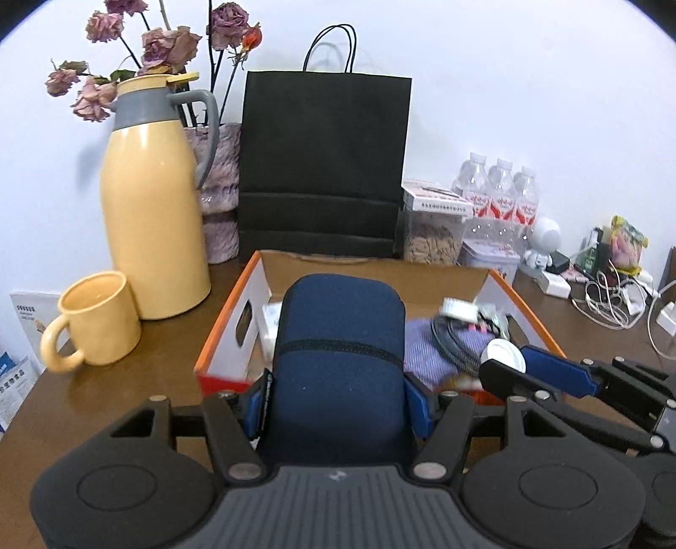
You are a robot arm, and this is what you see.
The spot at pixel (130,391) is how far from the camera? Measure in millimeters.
260 mm
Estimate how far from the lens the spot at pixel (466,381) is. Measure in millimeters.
227 mm
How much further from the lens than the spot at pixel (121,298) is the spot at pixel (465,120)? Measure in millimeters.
199 mm
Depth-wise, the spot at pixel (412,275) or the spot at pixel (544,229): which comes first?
The spot at pixel (412,275)
